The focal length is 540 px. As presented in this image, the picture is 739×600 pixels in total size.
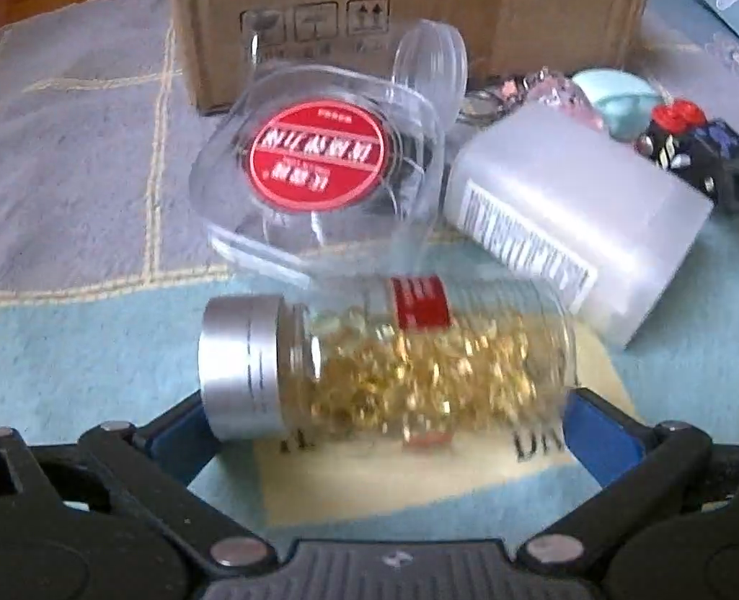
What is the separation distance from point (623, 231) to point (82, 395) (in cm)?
18.0

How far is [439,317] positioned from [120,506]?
0.270 ft

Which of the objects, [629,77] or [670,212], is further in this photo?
[629,77]

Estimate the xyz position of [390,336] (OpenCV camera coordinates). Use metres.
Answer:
(0.005, 0.008, 0.125)

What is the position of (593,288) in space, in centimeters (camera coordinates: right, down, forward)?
(7.1, -0.3, 16.0)

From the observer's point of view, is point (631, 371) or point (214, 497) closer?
point (214, 497)

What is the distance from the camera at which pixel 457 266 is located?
0.634ft

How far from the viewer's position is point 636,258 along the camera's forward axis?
0.149 metres

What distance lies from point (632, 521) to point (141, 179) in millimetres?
219

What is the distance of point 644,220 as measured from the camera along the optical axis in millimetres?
155

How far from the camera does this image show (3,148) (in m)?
0.222

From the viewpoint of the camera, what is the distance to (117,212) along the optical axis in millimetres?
203

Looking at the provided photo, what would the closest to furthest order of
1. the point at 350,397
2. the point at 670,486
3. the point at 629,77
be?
the point at 670,486 → the point at 350,397 → the point at 629,77

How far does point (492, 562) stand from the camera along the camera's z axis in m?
0.060

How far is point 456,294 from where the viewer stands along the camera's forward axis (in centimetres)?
13.5

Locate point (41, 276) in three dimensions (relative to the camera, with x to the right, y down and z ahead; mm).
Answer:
(-127, -7, 180)

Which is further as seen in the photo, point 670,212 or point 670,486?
point 670,212

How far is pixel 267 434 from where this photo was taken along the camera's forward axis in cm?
12.0

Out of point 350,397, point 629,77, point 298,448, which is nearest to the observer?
point 350,397

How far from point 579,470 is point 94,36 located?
365 millimetres

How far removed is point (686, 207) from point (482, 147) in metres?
0.075

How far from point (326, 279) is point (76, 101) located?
0.675 feet

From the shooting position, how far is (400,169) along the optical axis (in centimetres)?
16.0
